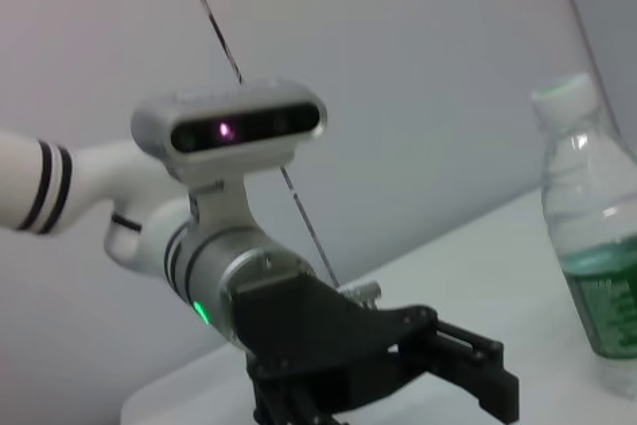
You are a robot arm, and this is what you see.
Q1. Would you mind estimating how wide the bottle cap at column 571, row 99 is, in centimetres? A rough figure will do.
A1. 2 cm.

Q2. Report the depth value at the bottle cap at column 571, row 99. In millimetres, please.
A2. 398 mm.

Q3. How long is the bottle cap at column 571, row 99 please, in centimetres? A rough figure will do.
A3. 3 cm.

